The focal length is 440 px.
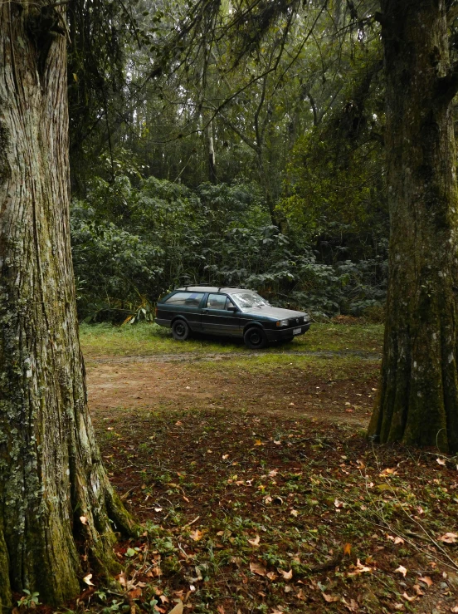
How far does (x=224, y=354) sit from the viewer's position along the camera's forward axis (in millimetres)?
12398

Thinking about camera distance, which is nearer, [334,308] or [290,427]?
[290,427]

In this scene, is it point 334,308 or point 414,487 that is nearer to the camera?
point 414,487

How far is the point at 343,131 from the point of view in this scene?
946 centimetres

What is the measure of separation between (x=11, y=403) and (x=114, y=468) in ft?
7.57

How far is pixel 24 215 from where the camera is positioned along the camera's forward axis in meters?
2.59

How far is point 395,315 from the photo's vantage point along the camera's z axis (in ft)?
16.6

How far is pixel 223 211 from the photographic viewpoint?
73.0 feet

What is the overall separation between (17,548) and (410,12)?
20.9 feet

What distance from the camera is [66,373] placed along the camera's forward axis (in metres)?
2.74

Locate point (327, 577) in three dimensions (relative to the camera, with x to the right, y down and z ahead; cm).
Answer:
(64, 175, 283)

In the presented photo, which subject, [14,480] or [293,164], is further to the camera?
[293,164]

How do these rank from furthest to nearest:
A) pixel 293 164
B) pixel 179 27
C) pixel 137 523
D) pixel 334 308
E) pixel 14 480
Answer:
pixel 334 308 > pixel 293 164 > pixel 179 27 > pixel 137 523 > pixel 14 480

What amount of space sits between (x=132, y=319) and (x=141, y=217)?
428 cm

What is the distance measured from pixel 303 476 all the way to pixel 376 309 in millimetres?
15195

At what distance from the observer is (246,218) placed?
21.8 metres

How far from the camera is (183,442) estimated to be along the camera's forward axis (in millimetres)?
5336

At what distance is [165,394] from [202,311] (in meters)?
5.79

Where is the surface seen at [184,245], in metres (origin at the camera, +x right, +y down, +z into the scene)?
(-2.13, -2.95, 21.02)

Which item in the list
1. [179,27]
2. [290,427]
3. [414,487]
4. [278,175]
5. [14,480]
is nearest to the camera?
[14,480]

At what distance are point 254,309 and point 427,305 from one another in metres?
8.74

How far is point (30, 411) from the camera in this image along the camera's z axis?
98.1 inches

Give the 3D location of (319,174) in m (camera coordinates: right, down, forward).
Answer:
(2.20, -3.22, 10.69)
